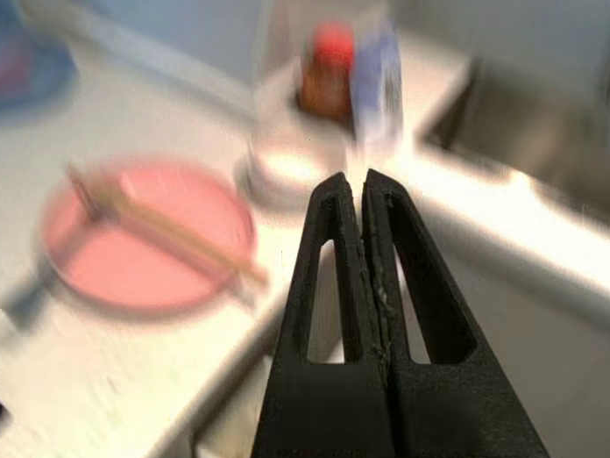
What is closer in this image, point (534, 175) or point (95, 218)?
point (95, 218)

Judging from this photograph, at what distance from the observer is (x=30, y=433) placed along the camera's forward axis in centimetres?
43.1

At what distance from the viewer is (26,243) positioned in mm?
573

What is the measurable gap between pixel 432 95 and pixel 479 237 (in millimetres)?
333

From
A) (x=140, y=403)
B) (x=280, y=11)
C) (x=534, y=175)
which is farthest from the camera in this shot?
(x=534, y=175)

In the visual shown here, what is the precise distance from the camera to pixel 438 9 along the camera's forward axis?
117.8 cm

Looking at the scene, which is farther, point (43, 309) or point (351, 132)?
point (351, 132)

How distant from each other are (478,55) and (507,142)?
0.205 metres

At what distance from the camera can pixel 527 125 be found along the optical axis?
3.546ft

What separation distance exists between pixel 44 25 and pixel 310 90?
44.8 centimetres

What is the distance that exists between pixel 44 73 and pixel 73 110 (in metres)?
0.101

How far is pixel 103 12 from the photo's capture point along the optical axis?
81.4cm

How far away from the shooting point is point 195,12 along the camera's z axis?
2.391 feet

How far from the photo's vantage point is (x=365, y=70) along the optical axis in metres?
0.717

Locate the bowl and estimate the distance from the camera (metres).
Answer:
(285,173), 0.679 metres

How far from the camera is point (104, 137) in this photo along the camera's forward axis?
734 mm

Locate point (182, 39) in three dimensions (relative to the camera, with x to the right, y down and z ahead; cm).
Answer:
(-16.7, -25.7, 76.5)

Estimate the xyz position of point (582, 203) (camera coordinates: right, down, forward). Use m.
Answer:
(0.539, -0.051, 1.099)
